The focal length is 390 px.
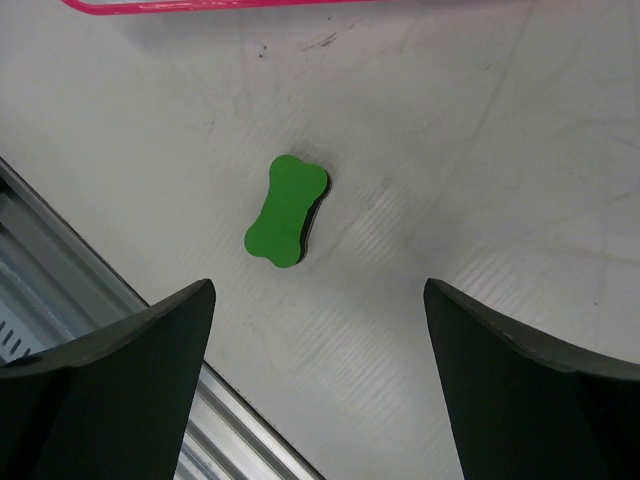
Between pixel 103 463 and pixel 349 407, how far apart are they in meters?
0.211

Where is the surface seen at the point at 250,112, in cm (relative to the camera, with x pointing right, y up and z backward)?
(-5.2, 9.7, -28.4)

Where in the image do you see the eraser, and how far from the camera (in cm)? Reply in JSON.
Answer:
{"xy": [287, 211], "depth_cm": 26.0}

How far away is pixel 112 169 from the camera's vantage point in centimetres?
30.9

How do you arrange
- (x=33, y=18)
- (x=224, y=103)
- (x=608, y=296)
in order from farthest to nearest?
(x=33, y=18), (x=224, y=103), (x=608, y=296)

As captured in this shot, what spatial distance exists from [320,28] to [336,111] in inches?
2.39

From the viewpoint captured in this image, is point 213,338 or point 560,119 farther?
point 213,338

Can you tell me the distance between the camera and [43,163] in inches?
12.76

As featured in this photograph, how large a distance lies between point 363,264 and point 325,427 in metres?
0.118

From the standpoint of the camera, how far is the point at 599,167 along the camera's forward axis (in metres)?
0.236

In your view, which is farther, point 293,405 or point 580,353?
point 293,405

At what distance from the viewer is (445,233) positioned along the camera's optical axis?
0.255 metres

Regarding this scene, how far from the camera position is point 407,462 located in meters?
0.260

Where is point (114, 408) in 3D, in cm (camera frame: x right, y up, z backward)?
(-4.4, -3.5, -8.2)

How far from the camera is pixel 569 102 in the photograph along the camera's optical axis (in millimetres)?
239

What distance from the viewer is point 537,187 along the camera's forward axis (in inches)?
9.57

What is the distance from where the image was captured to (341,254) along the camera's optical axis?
27.0 cm

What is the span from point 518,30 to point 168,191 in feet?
0.872
